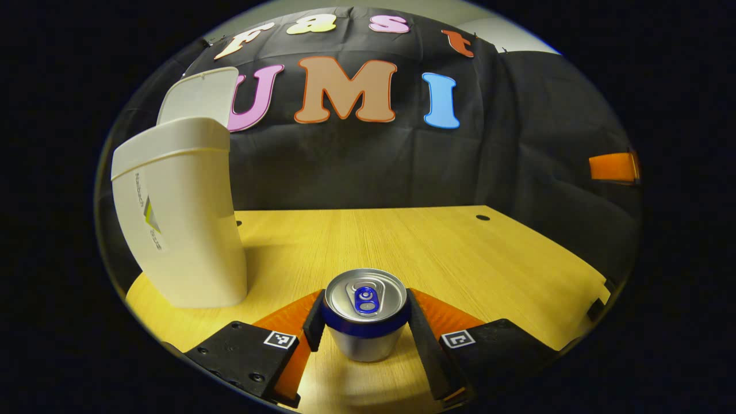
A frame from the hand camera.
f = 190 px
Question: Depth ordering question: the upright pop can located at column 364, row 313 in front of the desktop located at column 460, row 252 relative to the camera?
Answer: Yes.

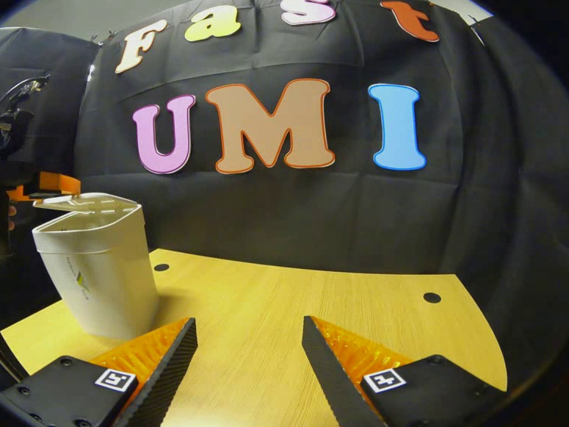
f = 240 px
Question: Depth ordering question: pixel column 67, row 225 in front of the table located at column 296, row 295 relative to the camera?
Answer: Yes.

